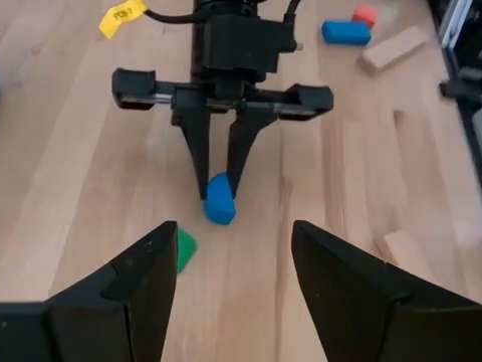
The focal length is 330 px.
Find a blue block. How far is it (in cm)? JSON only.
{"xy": [342, 31], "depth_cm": 42.5}
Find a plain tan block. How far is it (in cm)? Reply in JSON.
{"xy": [398, 246], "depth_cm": 29.9}
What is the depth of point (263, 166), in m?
0.336
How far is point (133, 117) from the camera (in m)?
0.341
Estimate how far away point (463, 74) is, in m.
0.608
